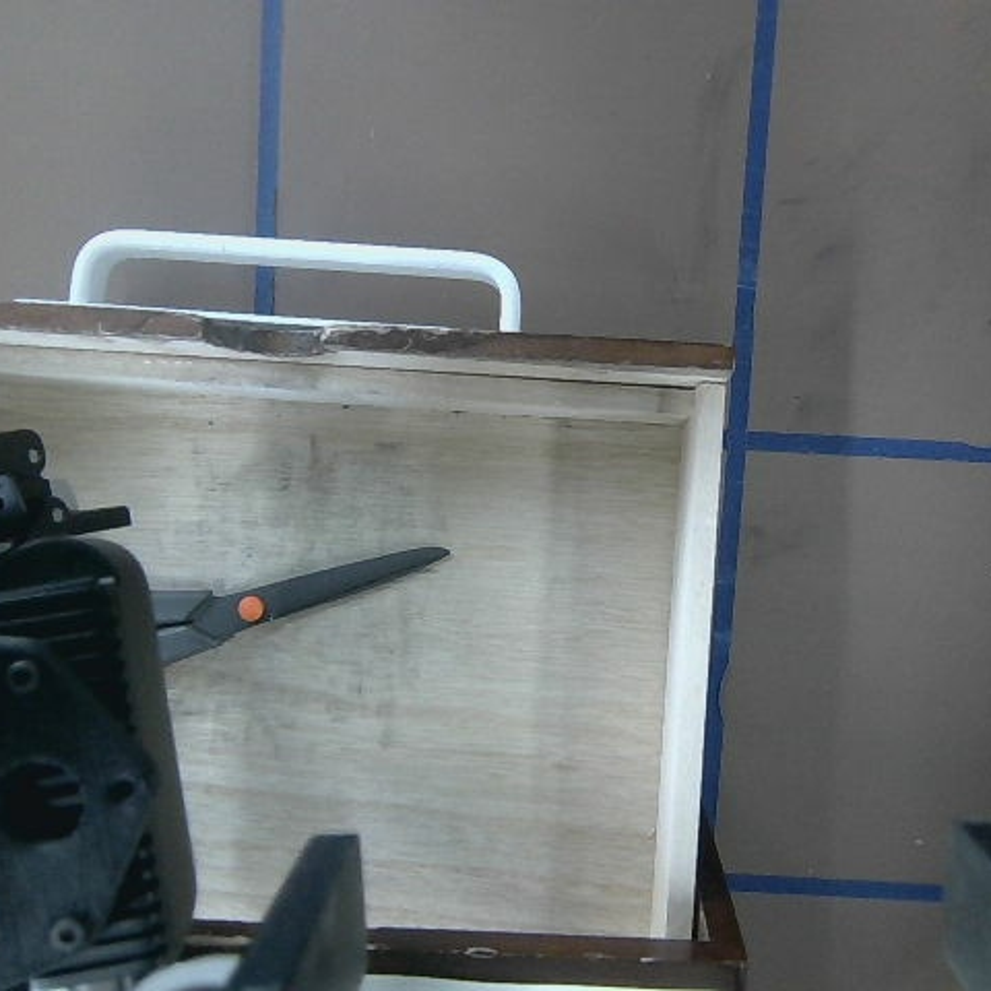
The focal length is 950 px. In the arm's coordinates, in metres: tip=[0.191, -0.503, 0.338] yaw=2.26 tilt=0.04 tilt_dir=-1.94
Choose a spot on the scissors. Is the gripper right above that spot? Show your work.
Scissors: pixel (193, 620)
Where the gripper would land: (620, 613)
Offset right in the image ≈ -0.164 m
Offset up in the image ≈ 0.001 m
Image right, in the arm's axes = (cos(yaw), sin(yaw)) = (cos(2.26), sin(2.26)) = (-0.636, 0.772)
Image up, in the arm's axes = (-sin(yaw), cos(yaw)) = (-0.772, -0.636)
Move = offset right × image right + offset up × image up = -0.164 × (-0.636, 0.772) + 0.001 × (-0.772, -0.636) = (0.104, -0.127) m
New position = tip + move = (0.191, -0.503) + (0.104, -0.127) = (0.295, -0.630) m
Length of the move = √(0.104² + (-0.127)²) = 0.164 m
Lined up (within 0.02 m)? 0.164 ≥ 0.02, so no
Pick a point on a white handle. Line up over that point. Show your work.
White handle: pixel (106, 248)
Where the gripper would land: (620, 613)
Offset right in the image ≈ -0.185 m
Offset up in the image ≈ 0.140 m
Image right, in the arm's axes = (cos(yaw), sin(yaw)) = (cos(2.26), sin(2.26)) = (-0.636, 0.772)
Image up, in the arm's axes = (-sin(yaw), cos(yaw)) = (-0.772, -0.636)
Move = offset right × image right + offset up × image up = -0.185 × (-0.636, 0.772) + 0.140 × (-0.772, -0.636) = (0.010, -0.232) m
New position = tip + move = (0.191, -0.503) + (0.010, -0.232) = (0.201, -0.735) m
Length of the move = √(0.010² + (-0.232)²) = 0.232 m
Lined up before moving (within 0.02 m)? 0.232 ≥ 0.02, so no
